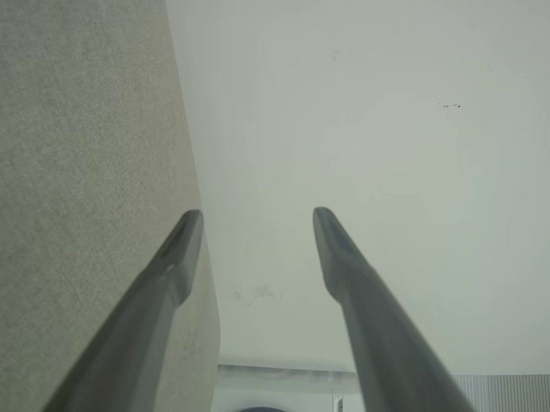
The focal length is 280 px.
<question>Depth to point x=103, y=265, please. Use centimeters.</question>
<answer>approx. 20.3 centimeters</answer>
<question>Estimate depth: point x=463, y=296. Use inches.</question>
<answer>approx. 35.4 inches</answer>
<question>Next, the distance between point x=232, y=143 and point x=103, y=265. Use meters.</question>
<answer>approx. 0.465 meters</answer>
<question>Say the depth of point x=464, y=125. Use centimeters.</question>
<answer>approx. 60.0 centimeters</answer>
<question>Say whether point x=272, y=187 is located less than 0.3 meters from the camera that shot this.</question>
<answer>nope</answer>
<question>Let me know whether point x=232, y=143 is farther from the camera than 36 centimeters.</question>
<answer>yep</answer>
